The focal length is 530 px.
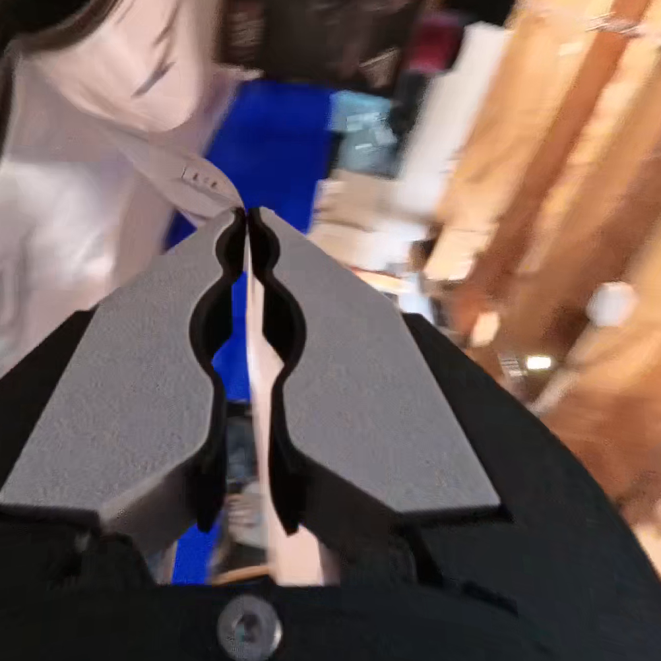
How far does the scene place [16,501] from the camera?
0.062 m

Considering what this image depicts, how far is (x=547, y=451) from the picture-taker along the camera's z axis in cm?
7.9

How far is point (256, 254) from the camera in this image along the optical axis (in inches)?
4.83

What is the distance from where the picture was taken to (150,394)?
0.077 m

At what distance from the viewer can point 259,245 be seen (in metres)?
0.119

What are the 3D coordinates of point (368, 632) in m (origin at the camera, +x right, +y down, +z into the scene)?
(0.003, 0.027, 0.055)

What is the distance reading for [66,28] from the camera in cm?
9.7

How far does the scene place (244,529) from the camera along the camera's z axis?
3.755 m

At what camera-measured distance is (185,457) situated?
0.231 feet

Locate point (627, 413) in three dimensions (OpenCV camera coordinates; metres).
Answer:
(1.948, 0.505, 4.112)

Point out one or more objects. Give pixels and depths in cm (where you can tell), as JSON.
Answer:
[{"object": "booklet", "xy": [262, 346]}, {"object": "blue bin", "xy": [266, 154], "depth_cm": 44.5}]
